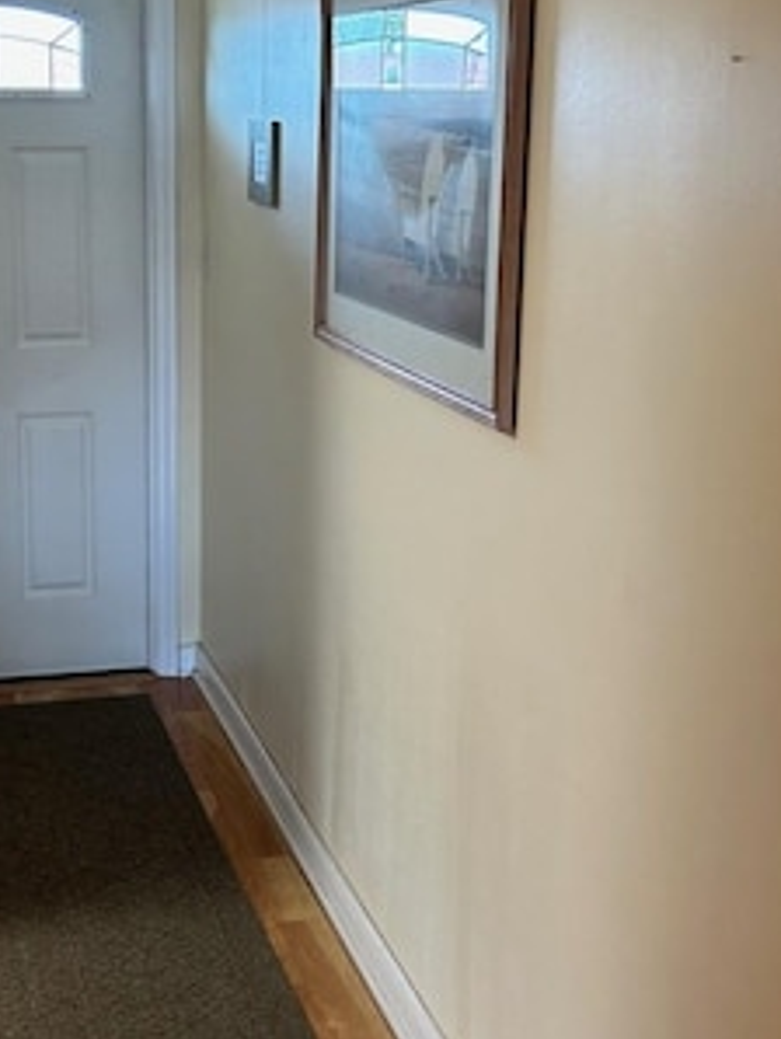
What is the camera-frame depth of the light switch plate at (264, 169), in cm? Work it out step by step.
Edges: (266, 120), (264, 208)
Actual size across the line of sight ≈ 18.9 cm
Size in the image = √((266 − 264)² + (208 − 120)²) = 88 px
Focal length ≈ 1600 px
Depth = focal length × actual size ÷ size in the image = 1600 × 18.9 ÷ 88 = 343.6 cm
